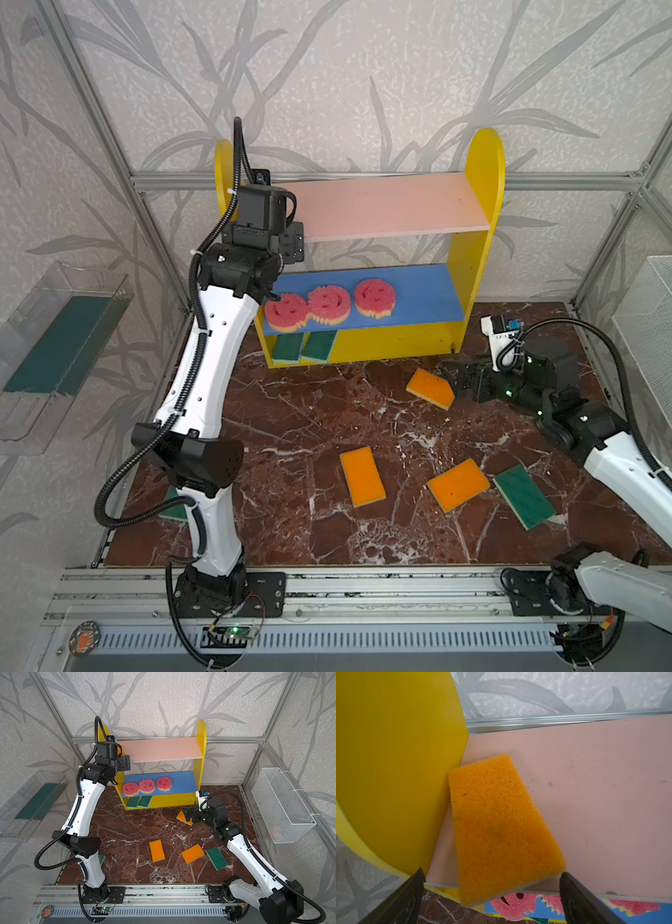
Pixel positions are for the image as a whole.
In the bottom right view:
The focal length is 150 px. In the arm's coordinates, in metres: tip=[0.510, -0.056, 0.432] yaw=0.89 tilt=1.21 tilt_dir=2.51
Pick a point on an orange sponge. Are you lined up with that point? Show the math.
Orange sponge: pixel (500, 825)
Where the gripper would land if lowered straight down: (490, 882)
Error right in the image ≈ 0.009 m
Error up in the image ≈ 0.035 m
Image right, in the arm's axes = (cos(yaw), sin(yaw)) = (cos(0.89), sin(0.89)) = (0.629, 0.777)
Image up, in the arm's axes = (-sin(yaw), cos(yaw)) = (-0.777, 0.629)
Move = error right × image right + error up × image up = 0.009 × (0.629, 0.777) + 0.035 × (-0.777, 0.629) = (-0.022, 0.029) m
Target = tip + move = (0.510, -0.056) + (-0.022, 0.029) = (0.488, -0.027) m
Length of the move = √((-0.022)² + 0.029²) = 0.036 m
Lined up (within 0.02 m)? 0.036 ≥ 0.02, so no
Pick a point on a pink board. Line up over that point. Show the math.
Pink board: pixel (612, 802)
Where the gripper would land if lowered straight down: (490, 882)
Error right in the image ≈ 0.109 m
Error up in the image ≈ 0.058 m
Image right, in the arm's axes = (cos(yaw), sin(yaw)) = (cos(0.89), sin(0.89)) = (0.629, 0.777)
Image up, in the arm's axes = (-sin(yaw), cos(yaw)) = (-0.777, 0.629)
Move = error right × image right + error up × image up = 0.109 × (0.629, 0.777) + 0.058 × (-0.777, 0.629) = (0.023, 0.121) m
Target = tip + move = (0.510, -0.056) + (0.023, 0.121) = (0.533, 0.065) m
Length of the move = √(0.023² + 0.121²) = 0.123 m
Lined up already (within 0.02 m)? 0.123 ≥ 0.02, so no
